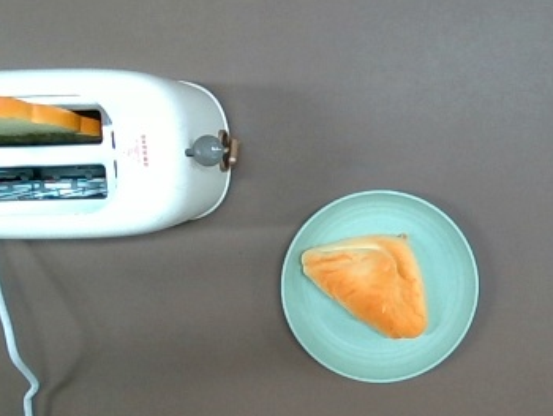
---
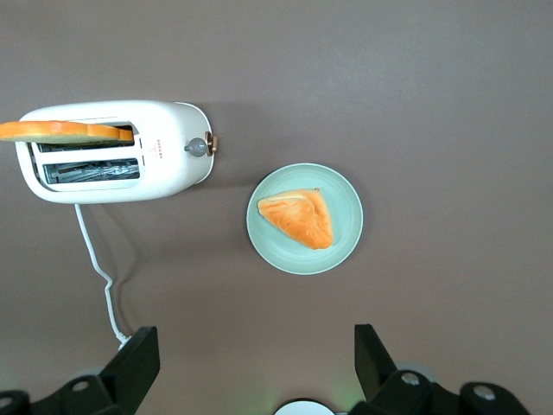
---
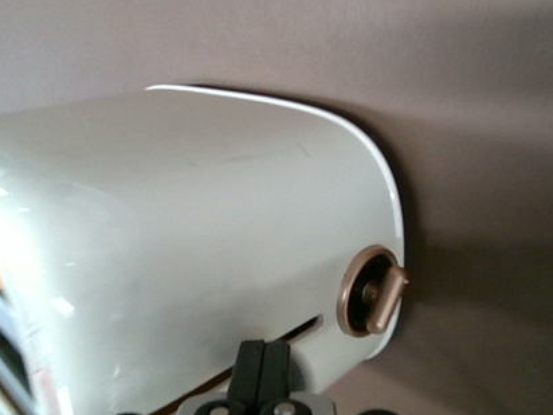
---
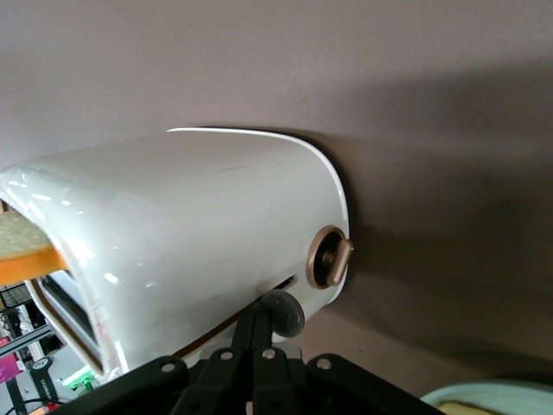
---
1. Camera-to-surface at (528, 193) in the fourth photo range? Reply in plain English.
Measured from the camera, the surface at (528, 193) in the fourth photo is 6.3in away.
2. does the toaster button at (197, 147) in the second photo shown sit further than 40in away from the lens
No.
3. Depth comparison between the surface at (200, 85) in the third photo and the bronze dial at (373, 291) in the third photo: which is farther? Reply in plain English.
Comparing how far the surface at (200, 85) in the third photo and the bronze dial at (373, 291) in the third photo are from the camera, the farther is the surface at (200, 85) in the third photo.
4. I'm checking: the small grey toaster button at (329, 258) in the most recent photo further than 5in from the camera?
Yes.
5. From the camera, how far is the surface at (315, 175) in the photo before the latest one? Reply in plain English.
As far as I can tell, the surface at (315, 175) in the photo before the latest one is 7.9in from the camera.
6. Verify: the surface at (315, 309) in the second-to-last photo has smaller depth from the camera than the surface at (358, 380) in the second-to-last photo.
Yes.
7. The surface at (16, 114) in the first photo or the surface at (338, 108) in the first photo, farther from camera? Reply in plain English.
Of the surface at (16, 114) in the first photo and the surface at (338, 108) in the first photo, the one with the larger depth is the surface at (338, 108) in the first photo.
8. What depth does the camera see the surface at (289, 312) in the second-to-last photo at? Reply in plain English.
Along the camera's viewing axis, the surface at (289, 312) in the second-to-last photo is 7.3in out.
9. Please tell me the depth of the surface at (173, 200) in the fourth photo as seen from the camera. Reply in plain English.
Looking through the camera, the surface at (173, 200) in the fourth photo is about 5.7in away.
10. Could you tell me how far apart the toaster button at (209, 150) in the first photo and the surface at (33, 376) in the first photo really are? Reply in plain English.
The distance from the toaster button at (209, 150) in the first photo to the surface at (33, 376) in the first photo is 13.5in.
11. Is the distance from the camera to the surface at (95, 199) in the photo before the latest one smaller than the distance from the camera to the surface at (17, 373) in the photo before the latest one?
Yes.
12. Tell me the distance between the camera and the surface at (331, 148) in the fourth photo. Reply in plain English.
From the lens, the surface at (331, 148) in the fourth photo is about 8.9in away.
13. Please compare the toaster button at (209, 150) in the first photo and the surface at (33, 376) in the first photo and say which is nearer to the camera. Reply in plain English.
The toaster button at (209, 150) in the first photo and the surface at (33, 376) in the first photo differ in depth, and the closer of them is the toaster button at (209, 150) in the first photo.
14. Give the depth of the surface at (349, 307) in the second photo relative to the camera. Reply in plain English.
The distance between the lens and the surface at (349, 307) in the second photo is 24.5in.
